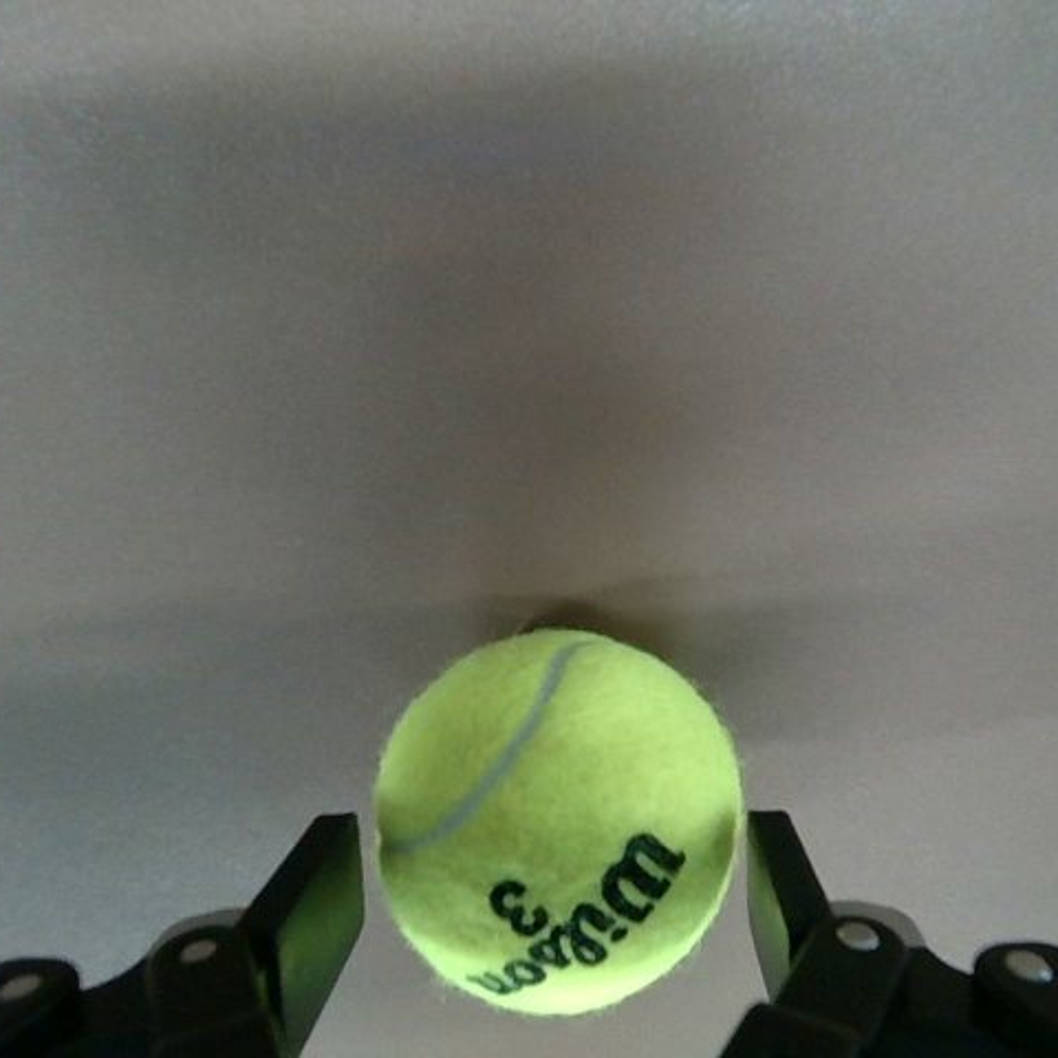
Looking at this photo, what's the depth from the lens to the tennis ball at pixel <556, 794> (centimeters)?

13.1 cm or so.

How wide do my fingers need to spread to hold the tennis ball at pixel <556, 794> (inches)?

It's about 2.4 in across.

